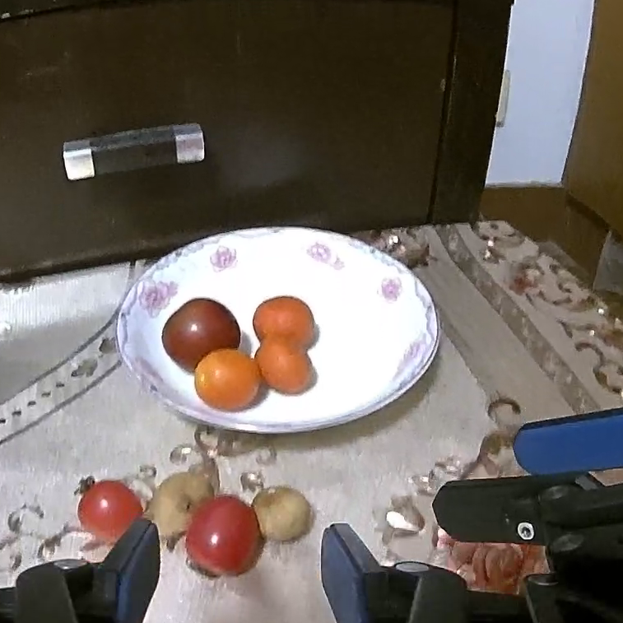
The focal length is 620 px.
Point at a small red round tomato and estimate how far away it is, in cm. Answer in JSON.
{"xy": [225, 526], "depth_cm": 25.3}
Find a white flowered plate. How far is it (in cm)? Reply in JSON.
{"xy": [375, 314], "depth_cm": 37.2}
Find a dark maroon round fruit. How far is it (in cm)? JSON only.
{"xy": [202, 329], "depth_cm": 32.6}
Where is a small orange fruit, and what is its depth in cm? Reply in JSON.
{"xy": [229, 381], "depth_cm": 31.0}
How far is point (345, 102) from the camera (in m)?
0.386
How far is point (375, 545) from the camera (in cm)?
27.2
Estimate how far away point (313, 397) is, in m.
0.333
